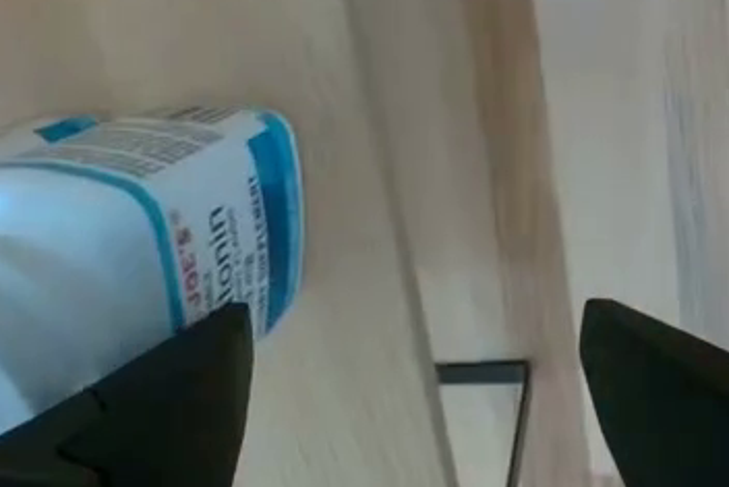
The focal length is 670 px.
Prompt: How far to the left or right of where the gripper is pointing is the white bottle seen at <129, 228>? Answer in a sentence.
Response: To line the gripper up with the white bottle seen at <129, 228>, it needs to move 0.044 metres to the left.

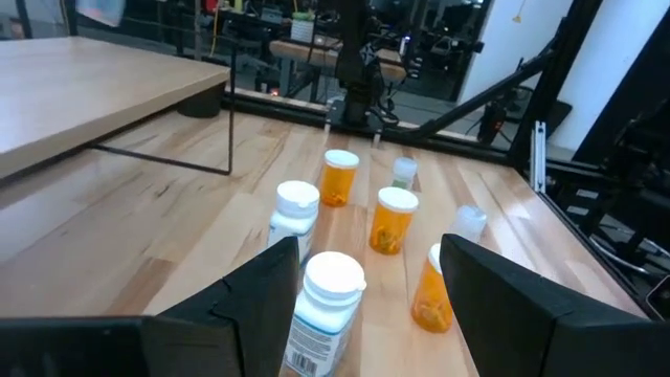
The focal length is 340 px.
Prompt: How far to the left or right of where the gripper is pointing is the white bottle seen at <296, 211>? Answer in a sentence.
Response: To line the gripper up with the white bottle seen at <296, 211>, it needs to move 0.047 metres to the left.

